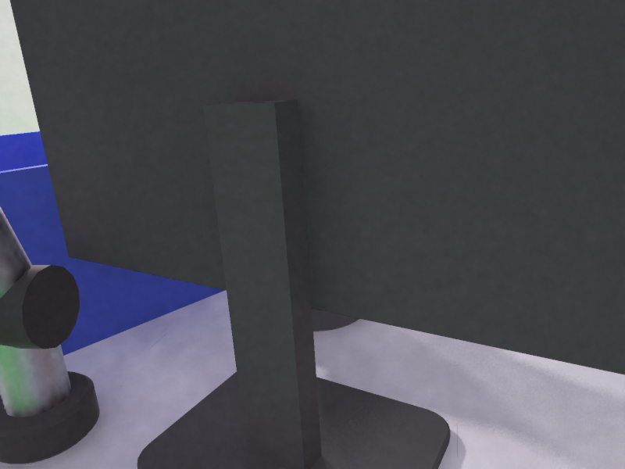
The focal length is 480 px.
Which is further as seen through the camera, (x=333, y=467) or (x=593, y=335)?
(x=333, y=467)

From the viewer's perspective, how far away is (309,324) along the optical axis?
34.3 cm

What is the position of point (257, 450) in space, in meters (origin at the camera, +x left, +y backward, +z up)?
(0.043, -0.382, -0.170)

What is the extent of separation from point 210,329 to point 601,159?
489mm

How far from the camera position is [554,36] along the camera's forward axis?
0.22 m

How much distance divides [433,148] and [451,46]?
52 millimetres

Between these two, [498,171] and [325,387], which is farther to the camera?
[325,387]

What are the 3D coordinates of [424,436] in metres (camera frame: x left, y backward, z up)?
(-0.091, -0.394, -0.164)

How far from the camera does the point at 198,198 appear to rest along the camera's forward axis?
1.216 ft

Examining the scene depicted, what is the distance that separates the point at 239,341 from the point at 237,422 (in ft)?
0.36

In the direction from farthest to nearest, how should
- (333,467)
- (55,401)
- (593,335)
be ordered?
(55,401)
(333,467)
(593,335)

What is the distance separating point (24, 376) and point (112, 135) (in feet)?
0.69

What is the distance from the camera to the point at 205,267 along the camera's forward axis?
38.9 centimetres

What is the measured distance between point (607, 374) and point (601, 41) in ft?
1.24

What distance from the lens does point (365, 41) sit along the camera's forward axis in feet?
0.88

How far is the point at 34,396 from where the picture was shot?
1.337ft

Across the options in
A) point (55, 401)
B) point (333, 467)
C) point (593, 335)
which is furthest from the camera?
point (55, 401)

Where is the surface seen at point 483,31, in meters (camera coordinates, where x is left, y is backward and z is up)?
(-0.084, -0.237, 0.099)

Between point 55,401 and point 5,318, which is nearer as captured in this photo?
point 5,318

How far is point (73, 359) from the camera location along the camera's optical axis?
560 millimetres

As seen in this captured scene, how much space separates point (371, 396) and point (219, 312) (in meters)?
0.28

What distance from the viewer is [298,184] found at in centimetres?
31.0

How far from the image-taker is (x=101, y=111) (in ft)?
1.30
